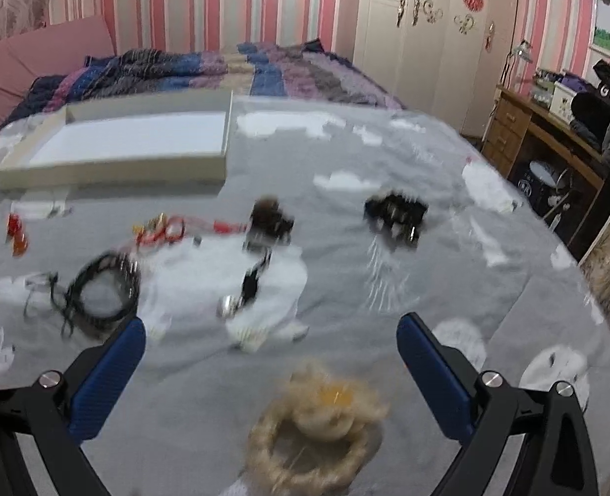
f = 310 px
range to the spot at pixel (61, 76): 1.128 meters
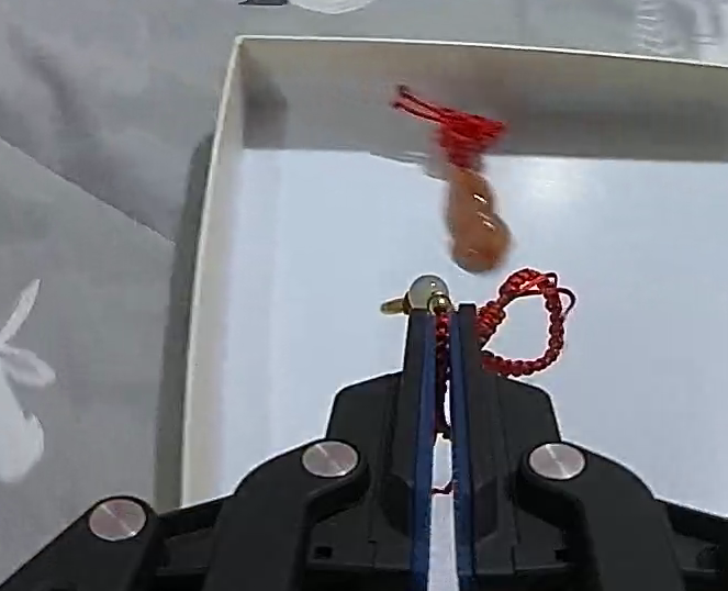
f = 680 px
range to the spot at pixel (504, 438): 0.090 meters
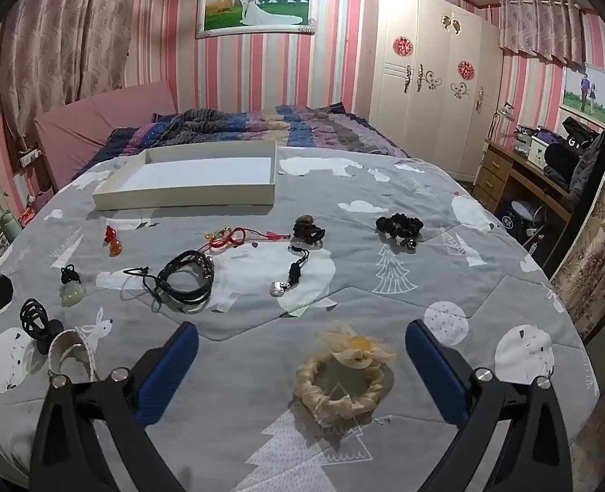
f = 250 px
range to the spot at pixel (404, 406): 0.154 meters
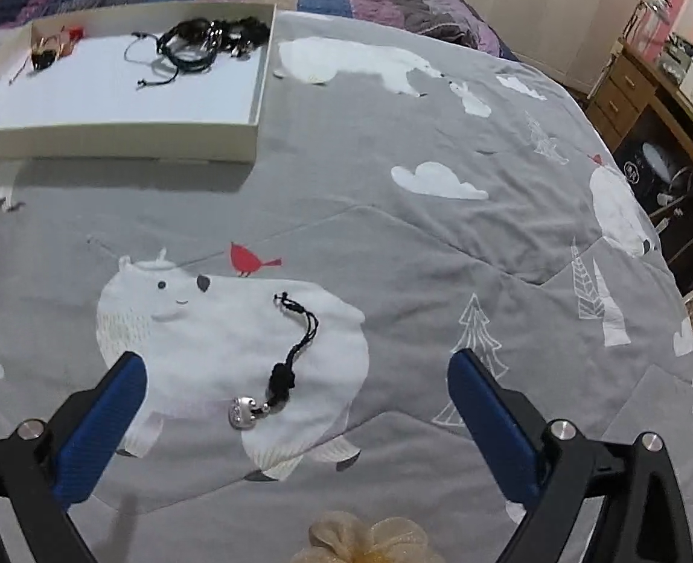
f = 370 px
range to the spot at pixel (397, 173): 0.267 meters
